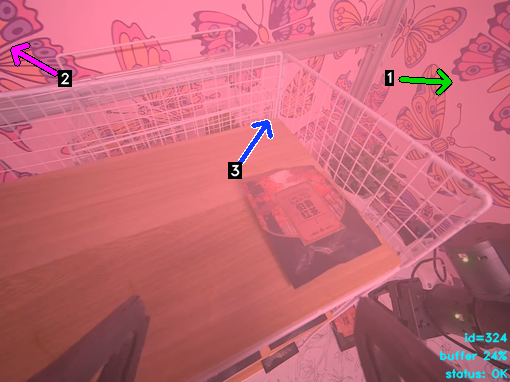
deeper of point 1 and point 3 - Point 1.
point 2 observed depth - 29 cm.
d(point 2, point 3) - 38 cm.
